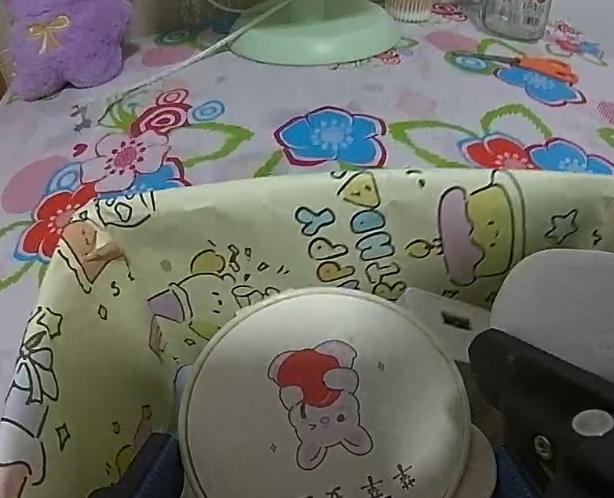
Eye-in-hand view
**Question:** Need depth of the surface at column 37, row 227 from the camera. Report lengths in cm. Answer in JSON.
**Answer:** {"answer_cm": 29.2}

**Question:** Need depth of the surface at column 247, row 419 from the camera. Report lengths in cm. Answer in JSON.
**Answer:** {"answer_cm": 11.2}

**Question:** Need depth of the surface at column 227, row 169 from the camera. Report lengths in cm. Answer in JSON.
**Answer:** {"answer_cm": 31.4}

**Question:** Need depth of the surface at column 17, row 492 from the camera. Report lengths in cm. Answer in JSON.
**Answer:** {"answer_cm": 8.4}

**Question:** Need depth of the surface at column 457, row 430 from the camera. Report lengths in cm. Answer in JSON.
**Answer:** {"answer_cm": 10.9}

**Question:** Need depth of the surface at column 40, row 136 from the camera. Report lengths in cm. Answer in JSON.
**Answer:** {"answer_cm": 37.6}

